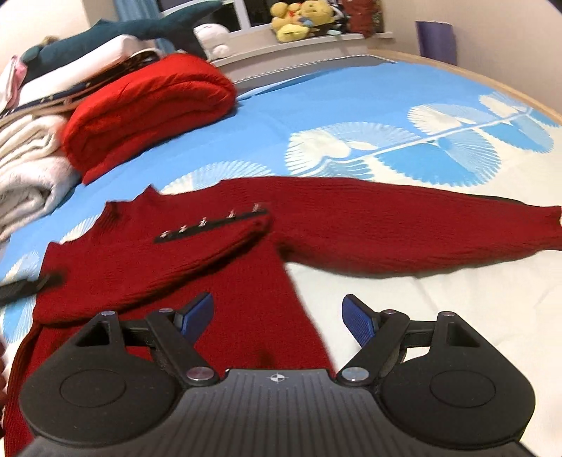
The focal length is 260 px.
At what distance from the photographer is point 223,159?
53.0 centimetres

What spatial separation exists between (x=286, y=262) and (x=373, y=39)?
55.80 inches

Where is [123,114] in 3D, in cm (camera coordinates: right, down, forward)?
(-43.9, -34.5, 59.2)

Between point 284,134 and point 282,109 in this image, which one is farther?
point 282,109

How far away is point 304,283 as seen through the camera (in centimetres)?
27.4

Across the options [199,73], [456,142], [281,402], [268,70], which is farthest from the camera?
[268,70]

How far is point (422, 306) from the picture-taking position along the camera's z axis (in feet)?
0.719

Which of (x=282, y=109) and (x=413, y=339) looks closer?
(x=413, y=339)

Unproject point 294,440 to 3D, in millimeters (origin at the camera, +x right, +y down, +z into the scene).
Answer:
(3, 37, 38)

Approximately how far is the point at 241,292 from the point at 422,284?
0.185 m

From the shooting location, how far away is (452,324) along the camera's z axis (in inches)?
3.03

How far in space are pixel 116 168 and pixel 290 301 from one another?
731mm

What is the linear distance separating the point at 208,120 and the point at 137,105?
0.225 meters

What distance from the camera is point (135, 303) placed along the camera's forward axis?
239 millimetres

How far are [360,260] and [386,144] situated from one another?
29.1cm

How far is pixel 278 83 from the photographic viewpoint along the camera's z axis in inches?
33.50

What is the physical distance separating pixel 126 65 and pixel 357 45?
1121 millimetres

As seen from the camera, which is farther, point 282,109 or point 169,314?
point 282,109

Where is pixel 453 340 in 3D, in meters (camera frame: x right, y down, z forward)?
(0.064, 0.038, 0.075)

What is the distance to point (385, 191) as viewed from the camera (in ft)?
1.058

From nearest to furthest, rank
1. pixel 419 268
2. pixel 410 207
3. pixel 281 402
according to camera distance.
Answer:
pixel 281 402 → pixel 419 268 → pixel 410 207

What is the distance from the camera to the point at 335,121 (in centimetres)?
54.3

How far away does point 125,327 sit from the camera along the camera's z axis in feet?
0.262
